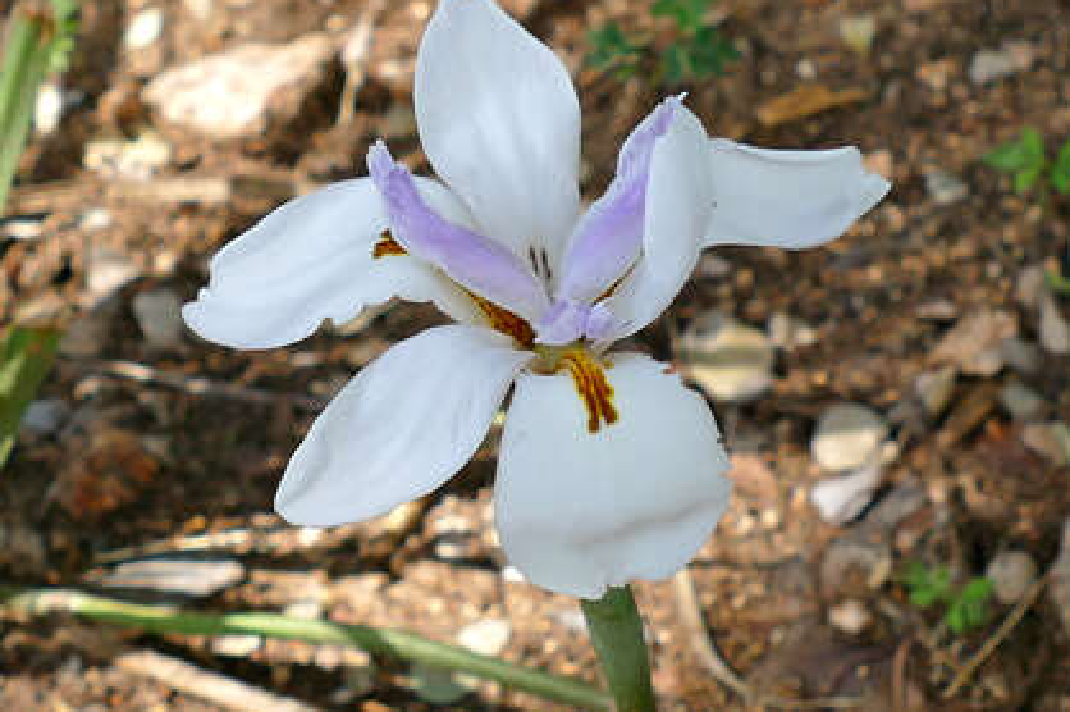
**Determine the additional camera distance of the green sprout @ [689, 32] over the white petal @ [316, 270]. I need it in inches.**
5.0 inches

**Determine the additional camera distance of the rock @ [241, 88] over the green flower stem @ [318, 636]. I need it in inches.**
3.4 inches

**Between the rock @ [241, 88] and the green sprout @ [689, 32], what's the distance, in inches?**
3.1 inches

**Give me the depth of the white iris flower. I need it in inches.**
9.2 inches

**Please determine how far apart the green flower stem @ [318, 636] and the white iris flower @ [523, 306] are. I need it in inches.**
2.8 inches

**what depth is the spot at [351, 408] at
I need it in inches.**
8.9 inches

